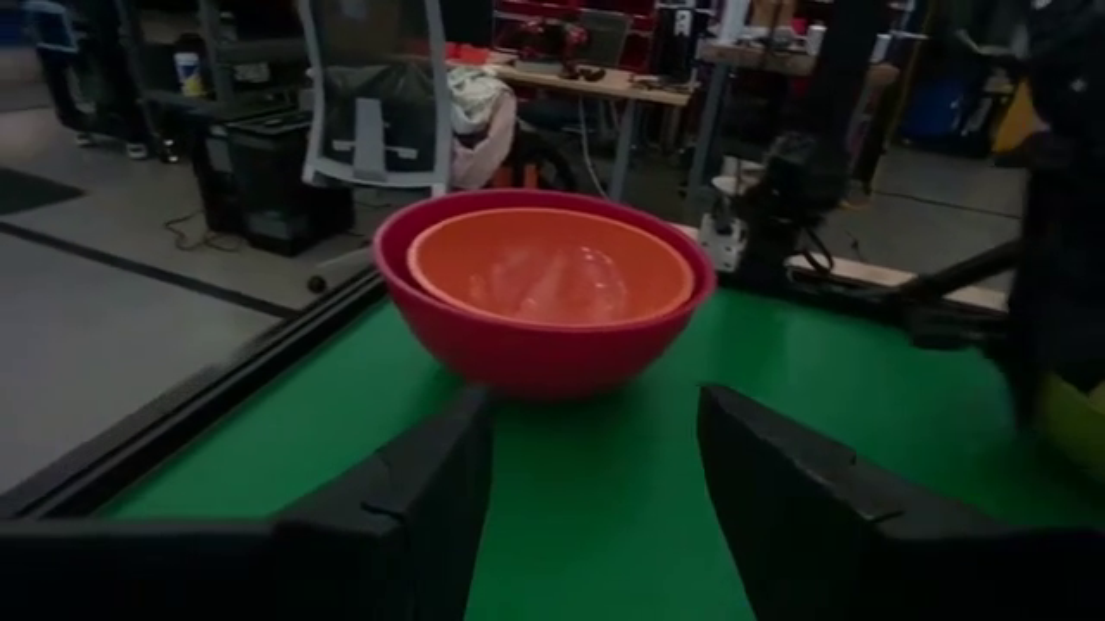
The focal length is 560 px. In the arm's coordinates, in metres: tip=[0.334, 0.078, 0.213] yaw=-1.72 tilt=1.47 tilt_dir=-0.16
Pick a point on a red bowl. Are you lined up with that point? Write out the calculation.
Red bowl: at (520, 352)
Where the gripper would land if lowered vertically: below the picture
Offset right in the picture ≈ -0.023 m
Offset up in the picture ≈ 0.204 m
Picture right, in the arm's axes = (cos(yaw), sin(yaw)) = (cos(-1.72), sin(-1.72)) = (-0.149, -0.989)
Picture up, in the arm's axes = (-sin(yaw), cos(yaw)) = (0.989, -0.149)
Move = offset right × picture right + offset up × picture up = -0.023 × (-0.149, -0.989) + 0.204 × (0.989, -0.149) = (0.205, -0.008) m
Target = tip + move = (0.334, 0.078) + (0.205, -0.008) = (0.539, 0.070) m
Length of the move = √(0.205² + (-0.008)²) = 0.205 m
Lined up (within 0.02 m)? 0.205 ≥ 0.02, so no
